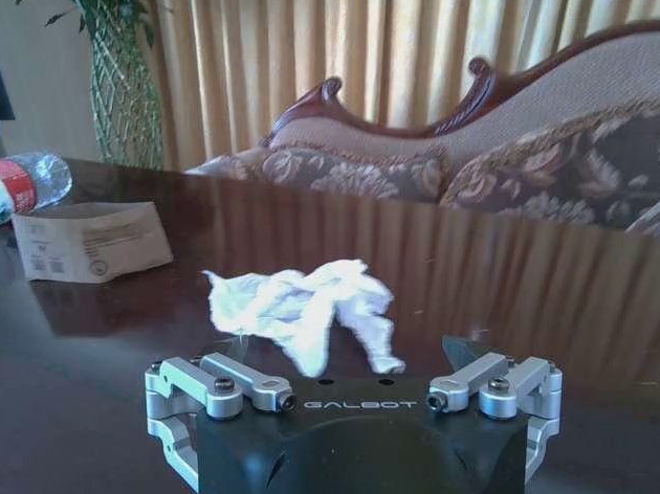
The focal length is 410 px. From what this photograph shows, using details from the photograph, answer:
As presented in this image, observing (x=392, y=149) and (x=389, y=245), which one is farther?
(x=392, y=149)

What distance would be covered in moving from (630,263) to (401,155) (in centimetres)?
120.3

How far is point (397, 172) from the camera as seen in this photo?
4.729 feet

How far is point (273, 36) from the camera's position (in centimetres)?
220.9

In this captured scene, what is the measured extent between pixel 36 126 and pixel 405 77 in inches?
82.40

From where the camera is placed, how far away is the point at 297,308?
0.878 feet

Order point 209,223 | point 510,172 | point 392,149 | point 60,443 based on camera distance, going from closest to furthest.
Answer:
point 60,443 < point 209,223 < point 510,172 < point 392,149

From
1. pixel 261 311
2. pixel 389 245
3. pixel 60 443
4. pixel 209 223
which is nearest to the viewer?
pixel 60 443

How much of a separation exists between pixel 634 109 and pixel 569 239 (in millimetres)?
1006

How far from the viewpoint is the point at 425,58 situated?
1.964 metres

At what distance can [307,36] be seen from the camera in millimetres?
2147

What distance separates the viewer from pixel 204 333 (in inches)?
10.50

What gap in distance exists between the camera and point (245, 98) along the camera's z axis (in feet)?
7.896

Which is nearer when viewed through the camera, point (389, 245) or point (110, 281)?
point (110, 281)

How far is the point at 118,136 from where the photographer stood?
1961 mm

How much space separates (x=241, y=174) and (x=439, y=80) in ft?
3.646

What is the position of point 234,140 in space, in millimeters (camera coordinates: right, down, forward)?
(-589, -655, 2511)

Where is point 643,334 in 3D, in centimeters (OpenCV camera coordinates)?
(20.1, 5.6, 26.1)

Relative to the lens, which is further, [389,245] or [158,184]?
[158,184]

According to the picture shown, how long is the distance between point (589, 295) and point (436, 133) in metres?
1.367

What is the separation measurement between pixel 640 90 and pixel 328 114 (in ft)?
3.446

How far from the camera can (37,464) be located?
18.5 cm

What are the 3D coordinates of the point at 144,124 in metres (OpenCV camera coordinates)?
(-0.898, -0.596, 1.961)
